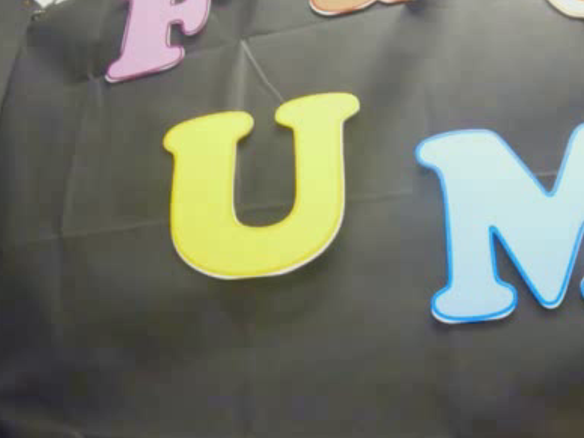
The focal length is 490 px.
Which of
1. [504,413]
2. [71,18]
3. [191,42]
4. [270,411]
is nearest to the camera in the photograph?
[504,413]

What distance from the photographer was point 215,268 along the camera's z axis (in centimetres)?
83.1

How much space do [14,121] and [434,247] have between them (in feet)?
3.782

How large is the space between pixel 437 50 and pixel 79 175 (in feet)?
2.645

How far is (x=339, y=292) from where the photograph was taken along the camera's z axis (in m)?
0.743

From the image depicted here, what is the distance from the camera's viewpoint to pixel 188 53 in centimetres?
107.7

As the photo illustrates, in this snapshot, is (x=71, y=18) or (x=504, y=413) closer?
(x=504, y=413)

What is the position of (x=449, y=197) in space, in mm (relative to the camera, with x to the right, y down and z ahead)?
(243, -42, 723)

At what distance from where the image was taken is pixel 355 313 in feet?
2.371

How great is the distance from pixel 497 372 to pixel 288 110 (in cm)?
65.0

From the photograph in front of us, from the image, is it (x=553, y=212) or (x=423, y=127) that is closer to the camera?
(x=553, y=212)

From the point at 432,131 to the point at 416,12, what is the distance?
35.4 cm

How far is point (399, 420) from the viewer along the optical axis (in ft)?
2.108

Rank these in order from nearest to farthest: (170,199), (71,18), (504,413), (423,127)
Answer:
(504,413) < (423,127) < (170,199) < (71,18)

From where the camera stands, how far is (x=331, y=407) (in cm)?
68.3

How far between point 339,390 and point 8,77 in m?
1.365

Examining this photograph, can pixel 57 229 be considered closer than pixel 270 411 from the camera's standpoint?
No

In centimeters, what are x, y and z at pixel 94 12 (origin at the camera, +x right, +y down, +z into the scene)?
(-60.9, -71.5, 123.5)

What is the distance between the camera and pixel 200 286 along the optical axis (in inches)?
32.35

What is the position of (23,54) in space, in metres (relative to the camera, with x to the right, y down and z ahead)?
(-0.860, -0.616, 1.269)

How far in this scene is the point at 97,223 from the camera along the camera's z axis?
0.949 meters

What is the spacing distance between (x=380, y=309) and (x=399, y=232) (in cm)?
14.2

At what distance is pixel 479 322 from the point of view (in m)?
0.650
